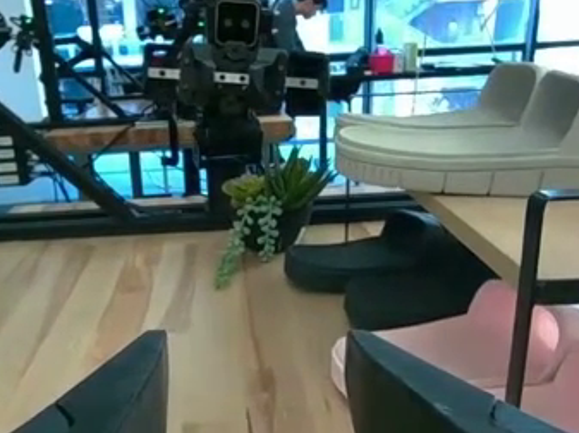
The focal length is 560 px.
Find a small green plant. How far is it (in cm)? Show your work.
Location: (272, 193)
Opposite edges: (219, 259), (298, 153)
Span in the image = √((298 - 219)² + (259 - 153)²) = 132 px
Real span ≈ 15.0 cm
Distance from the camera = focal length · real span / span in the image = 560 · 15.0 / 132 = 63.6 cm
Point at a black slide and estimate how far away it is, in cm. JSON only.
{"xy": [413, 243], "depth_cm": 56.4}
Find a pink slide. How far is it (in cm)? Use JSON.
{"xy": [463, 344], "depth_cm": 41.4}
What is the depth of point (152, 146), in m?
1.61
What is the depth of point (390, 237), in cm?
60.0
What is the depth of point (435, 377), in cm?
8.4
